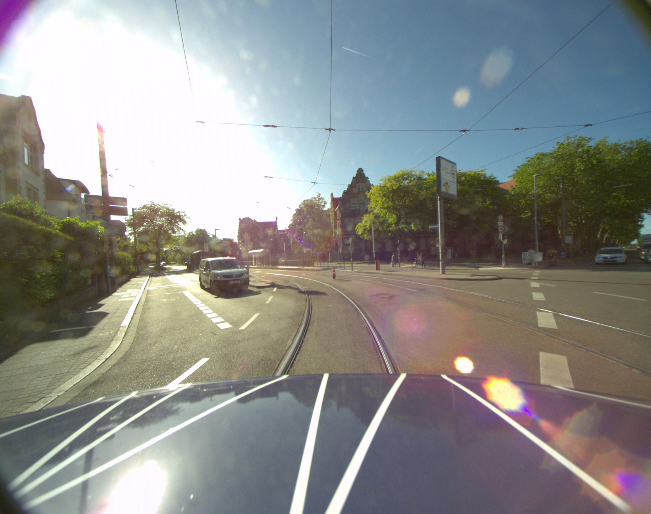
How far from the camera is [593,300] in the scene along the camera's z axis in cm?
725

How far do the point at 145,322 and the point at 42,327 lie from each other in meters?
2.02

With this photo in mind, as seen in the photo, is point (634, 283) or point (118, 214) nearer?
point (634, 283)

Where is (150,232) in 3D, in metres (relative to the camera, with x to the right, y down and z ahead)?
(-45.74, -7.04, 59.18)

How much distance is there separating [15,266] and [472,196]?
34498 mm

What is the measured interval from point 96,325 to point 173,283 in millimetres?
14309

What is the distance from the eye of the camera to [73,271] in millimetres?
7419

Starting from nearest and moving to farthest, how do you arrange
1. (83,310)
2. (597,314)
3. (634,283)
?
1. (597,314)
2. (83,310)
3. (634,283)

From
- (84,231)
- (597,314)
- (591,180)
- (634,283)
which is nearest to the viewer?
(597,314)

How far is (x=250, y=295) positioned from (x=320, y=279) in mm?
7207

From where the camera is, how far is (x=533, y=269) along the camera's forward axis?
65.3 feet

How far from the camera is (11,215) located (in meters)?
7.32

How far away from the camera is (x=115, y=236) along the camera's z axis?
1247cm

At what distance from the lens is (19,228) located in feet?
16.7

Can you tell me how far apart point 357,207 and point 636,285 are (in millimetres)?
43353

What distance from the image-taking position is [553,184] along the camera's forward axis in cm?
3480

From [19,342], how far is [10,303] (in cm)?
111

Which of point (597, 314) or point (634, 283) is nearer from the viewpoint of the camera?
point (597, 314)

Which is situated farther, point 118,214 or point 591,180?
point 591,180

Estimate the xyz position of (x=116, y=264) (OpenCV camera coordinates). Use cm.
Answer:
(-1347, 31, 1464)

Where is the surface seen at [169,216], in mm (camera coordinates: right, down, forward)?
(-41449, -11215, 60104)

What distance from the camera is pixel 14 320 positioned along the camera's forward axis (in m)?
4.50

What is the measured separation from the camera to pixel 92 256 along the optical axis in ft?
33.1
